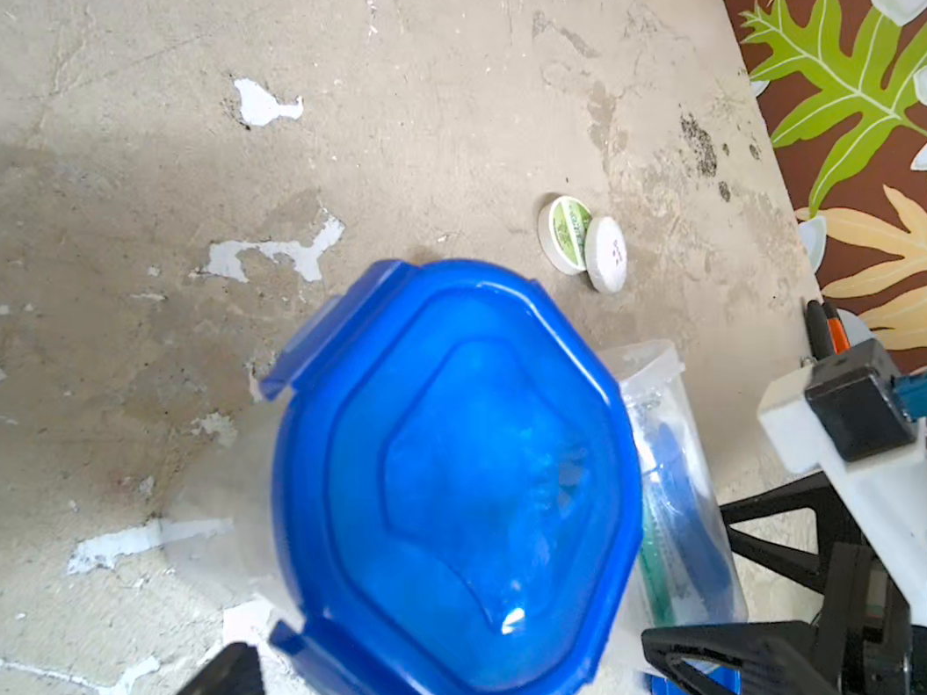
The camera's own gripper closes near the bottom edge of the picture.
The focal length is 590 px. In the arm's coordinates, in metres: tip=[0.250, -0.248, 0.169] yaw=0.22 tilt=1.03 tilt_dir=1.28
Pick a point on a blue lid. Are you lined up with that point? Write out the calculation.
Blue lid: pixel (459, 495)
Where the gripper would land if lowered vertically: (476, 671)
Gap right in the picture ≈ -0.005 m
Gap up in the picture ≈ 0.028 m
Picture right, in the arm's axes = (cos(yaw), sin(yaw)) = (cos(0.22), sin(0.22)) = (0.976, 0.218)
Picture up, in the arm's axes = (-sin(yaw), cos(yaw)) = (-0.218, 0.976)
Move = gap right × picture right + gap up × picture up = -0.005 × (0.976, 0.218) + 0.028 × (-0.218, 0.976) = (-0.011, 0.026) m
Goal = tip + move = (0.250, -0.248) + (-0.011, 0.026) = (0.239, -0.222) m
Distance to move = √((-0.011)² + 0.026²) = 0.028 m
Lined up (within 0.02 m)? 0.028 ≥ 0.02, so no
